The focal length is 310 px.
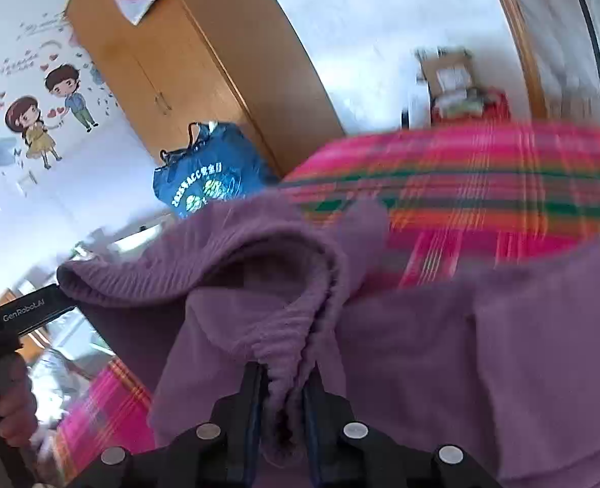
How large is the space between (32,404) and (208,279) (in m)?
0.193

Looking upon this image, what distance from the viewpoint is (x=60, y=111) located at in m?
1.172

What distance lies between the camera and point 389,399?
15.7cm

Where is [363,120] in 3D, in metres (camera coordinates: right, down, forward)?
(0.316, -0.622, 1.460)

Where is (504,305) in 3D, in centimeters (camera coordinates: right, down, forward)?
(12.5, 3.2, 15.9)

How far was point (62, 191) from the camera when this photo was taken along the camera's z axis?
122.9cm

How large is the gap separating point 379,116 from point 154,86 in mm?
1046

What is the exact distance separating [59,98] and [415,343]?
185.2 centimetres

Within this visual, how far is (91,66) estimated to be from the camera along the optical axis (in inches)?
49.68

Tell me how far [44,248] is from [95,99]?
2.771ft

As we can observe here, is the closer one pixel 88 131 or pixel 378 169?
pixel 378 169

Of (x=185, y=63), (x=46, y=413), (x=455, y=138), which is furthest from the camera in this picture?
(x=185, y=63)

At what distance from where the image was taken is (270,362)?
108 millimetres

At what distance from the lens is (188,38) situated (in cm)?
93.3

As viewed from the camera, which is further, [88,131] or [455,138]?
[88,131]

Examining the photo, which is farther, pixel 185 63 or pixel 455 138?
pixel 185 63

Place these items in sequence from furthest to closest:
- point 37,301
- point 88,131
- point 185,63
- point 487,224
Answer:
point 88,131 > point 185,63 > point 487,224 > point 37,301

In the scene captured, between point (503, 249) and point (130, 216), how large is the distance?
1.729 m

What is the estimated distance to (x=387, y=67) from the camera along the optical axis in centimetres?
120.1

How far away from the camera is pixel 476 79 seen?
3.142 ft

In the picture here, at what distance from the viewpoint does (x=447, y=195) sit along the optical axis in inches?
12.58

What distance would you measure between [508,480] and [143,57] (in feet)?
5.188

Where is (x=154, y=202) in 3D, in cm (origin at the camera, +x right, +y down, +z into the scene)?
(-82.8, -25.9, 165.8)
